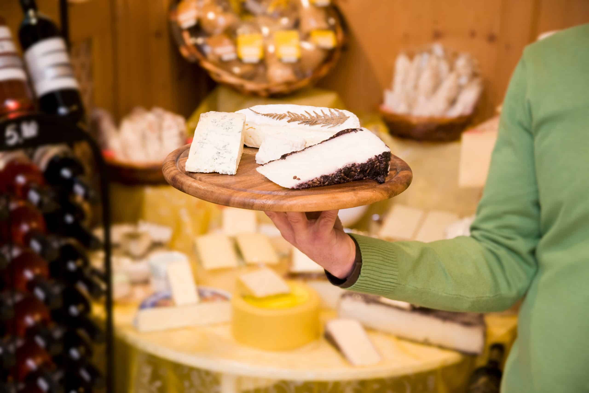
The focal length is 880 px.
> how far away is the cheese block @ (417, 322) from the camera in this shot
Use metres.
about 1.94 metres
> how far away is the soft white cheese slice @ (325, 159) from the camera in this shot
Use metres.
about 1.10 metres
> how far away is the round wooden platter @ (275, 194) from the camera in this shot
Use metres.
about 1.03 metres
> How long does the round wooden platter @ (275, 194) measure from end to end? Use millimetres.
about 286 millimetres
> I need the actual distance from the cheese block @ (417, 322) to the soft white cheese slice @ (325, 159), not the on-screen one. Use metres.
about 0.93 metres
